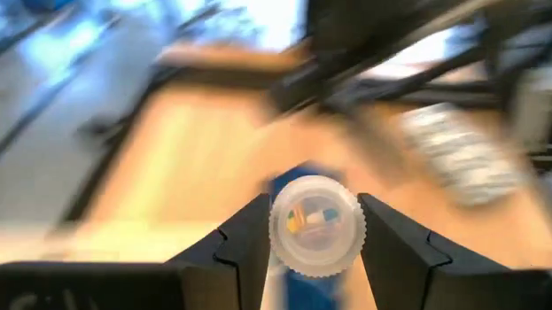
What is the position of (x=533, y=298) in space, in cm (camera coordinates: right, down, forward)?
(3.2, 1.8, 3.5)

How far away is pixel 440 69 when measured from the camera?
534 millimetres

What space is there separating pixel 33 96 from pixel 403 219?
2.374 meters

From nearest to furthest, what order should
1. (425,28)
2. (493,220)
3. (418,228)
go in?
(418,228)
(425,28)
(493,220)

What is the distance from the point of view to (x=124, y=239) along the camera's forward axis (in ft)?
1.316

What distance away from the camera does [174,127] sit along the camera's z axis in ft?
1.813

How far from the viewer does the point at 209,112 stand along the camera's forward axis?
1.918 feet

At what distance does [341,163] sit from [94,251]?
1.320 ft

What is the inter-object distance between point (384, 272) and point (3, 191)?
1.843 meters

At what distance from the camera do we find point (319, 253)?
0.091 metres

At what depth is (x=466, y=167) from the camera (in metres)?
0.449

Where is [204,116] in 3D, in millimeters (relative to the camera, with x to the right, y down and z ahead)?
(-144, -77, 578)

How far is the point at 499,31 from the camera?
0.515ft

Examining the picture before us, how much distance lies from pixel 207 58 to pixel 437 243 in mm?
716

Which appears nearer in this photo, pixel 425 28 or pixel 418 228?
pixel 418 228

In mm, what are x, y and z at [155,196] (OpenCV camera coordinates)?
(-190, 65, 451)

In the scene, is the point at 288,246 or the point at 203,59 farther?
the point at 203,59

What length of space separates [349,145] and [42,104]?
2007 mm

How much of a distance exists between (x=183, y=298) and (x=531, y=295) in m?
0.045

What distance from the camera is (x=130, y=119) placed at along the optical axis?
54.9 cm

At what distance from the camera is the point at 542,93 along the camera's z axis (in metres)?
0.541

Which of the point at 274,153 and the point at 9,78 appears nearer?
the point at 274,153

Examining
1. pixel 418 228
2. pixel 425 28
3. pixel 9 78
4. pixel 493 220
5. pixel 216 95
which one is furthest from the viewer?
pixel 9 78
